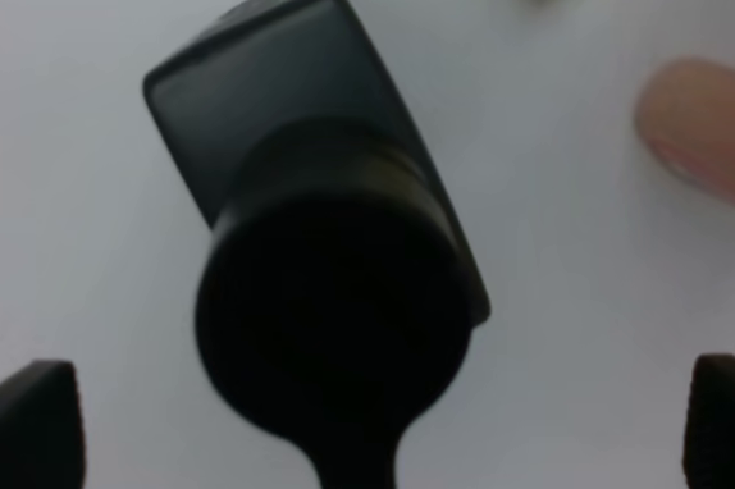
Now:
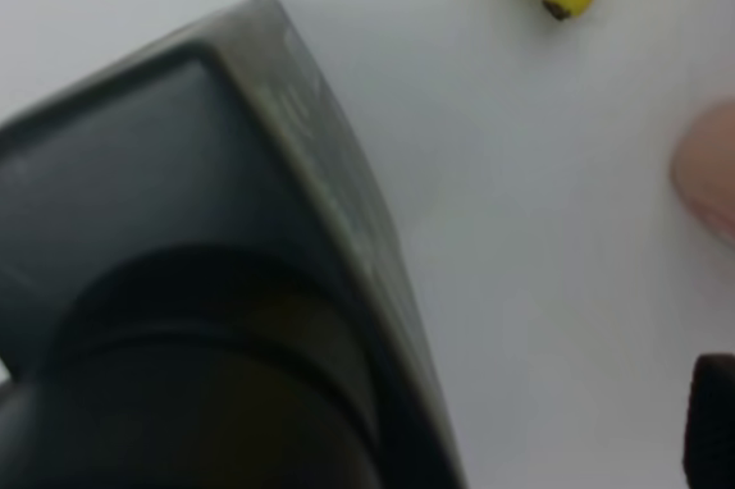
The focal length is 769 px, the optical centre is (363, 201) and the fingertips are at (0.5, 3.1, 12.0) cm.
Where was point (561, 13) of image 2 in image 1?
out of view
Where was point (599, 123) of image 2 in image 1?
[579, 77]
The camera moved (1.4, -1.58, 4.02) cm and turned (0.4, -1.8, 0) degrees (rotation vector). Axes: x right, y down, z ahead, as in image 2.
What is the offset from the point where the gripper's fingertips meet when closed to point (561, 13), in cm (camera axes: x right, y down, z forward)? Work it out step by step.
Match in image 1: out of view, so can't triangulate
Depth by eye ≈ 15.5 cm
Right of the camera = (x - centre x) * depth / focal length = (561 - 363) * 15.5 / 769 = 4.0 cm
Down from the camera = (y - centre y) * depth / focal length = (13 - 201) * 15.5 / 769 = -3.8 cm
From the fingertips = (right, down, depth) - fingertips = (4.0, -3.8, 15.5) - (0.5, 3.1, 12.0) = (3.5, -6.9, 3.5) cm
Between the fingers? no
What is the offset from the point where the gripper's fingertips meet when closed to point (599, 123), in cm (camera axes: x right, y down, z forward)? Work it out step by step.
Match in image 1: (579, 77)
Lens distortion: small
With the camera's turn undone = (579, 77) rotated by (-0.4, 1.8, 0) degrees = (605, 81)
Disparity in y = 81 - 123 = -42 px
Pixels from centre = 81 - 201 = -120 px
Depth = (focal length * move down - pixels from centre * move ahead) / disparity = (769 * (-1.58) - (-120) * 4.02) / (-42) = (-1215.02 - (-482.4)) / (-42) = -732.62 / (-42) = 17.4 cm
Right of the camera = (x - centre x) * depth / focal length = (599 - 363) * 17.4 / 769 = 5.3 cm
Down from the camera = (y - centre y) * depth / focal length = (123 - 201) * 17.4 / 769 = -1.8 cm
From the fingertips = (right, down, depth) - fingertips = (5.3, -1.8, 17.4) - (0.5, 3.1, 12.0) = (4.8, -4.9, 5.4) cm
Between the fingers? no
